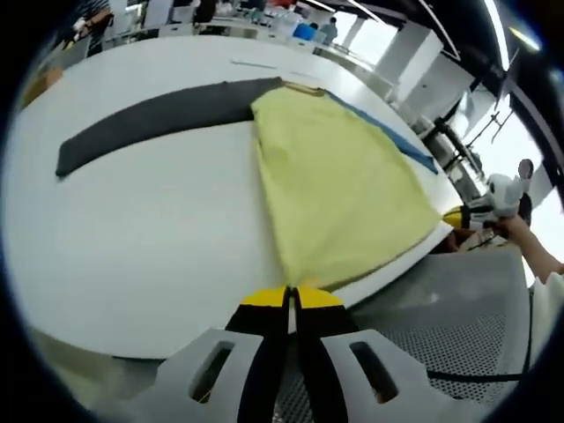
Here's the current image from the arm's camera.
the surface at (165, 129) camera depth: 183mm
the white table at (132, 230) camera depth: 119mm
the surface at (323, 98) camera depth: 385mm
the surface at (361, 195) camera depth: 232mm
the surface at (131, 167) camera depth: 149mm
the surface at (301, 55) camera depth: 699mm
